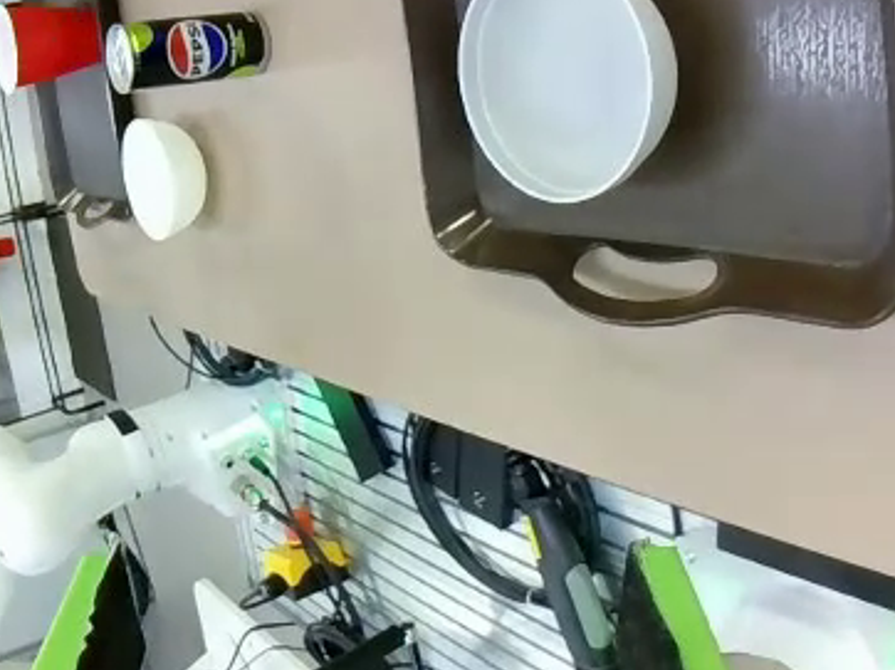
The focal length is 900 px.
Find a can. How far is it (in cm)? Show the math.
Position in the image: (159, 53)
Edge pixels: (182, 18), (191, 82)
Apparent size = sqrt((191 - 182)^2 + (82 - 18)^2) = 65 px
Real size: about 4.8 cm
Distance from the camera = focal length * real size / apparent size = 900 * 4.8 / 65 = 66.5 cm
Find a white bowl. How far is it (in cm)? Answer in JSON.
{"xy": [564, 50], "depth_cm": 41.5}
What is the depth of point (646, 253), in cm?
42.9
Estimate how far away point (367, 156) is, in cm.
60.1
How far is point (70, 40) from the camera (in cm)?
91.0
